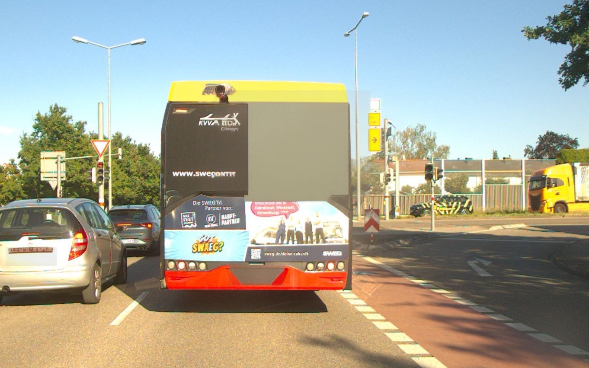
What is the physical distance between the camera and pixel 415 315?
966cm

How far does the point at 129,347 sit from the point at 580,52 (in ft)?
36.3

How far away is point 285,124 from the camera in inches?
354

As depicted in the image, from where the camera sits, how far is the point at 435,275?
15.1m

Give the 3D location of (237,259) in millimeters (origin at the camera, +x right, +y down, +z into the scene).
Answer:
(-742, 935, 8998)

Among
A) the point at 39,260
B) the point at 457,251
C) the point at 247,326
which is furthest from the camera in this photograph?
the point at 457,251

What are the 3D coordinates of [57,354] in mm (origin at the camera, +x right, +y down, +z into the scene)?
(-2447, 1672, 7061)

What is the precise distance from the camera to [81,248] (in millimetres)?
10308

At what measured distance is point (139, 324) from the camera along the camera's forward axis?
8.63 meters

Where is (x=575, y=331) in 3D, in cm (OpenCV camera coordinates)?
(343, 172, 866)

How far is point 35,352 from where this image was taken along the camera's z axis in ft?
23.0

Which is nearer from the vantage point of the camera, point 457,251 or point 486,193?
point 457,251

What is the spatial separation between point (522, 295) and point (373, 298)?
2.67 metres

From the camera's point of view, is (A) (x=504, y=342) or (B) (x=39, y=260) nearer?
(A) (x=504, y=342)

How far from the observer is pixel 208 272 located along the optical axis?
354 inches

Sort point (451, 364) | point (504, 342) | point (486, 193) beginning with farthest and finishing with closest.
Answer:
point (486, 193) → point (504, 342) → point (451, 364)

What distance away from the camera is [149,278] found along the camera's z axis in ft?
46.2

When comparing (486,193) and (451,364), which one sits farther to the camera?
(486,193)

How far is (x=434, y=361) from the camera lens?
6862 mm

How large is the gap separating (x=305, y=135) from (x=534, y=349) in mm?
3632

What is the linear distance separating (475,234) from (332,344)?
2396 cm

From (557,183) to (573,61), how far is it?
43.7m

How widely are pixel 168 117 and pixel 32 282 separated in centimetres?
327
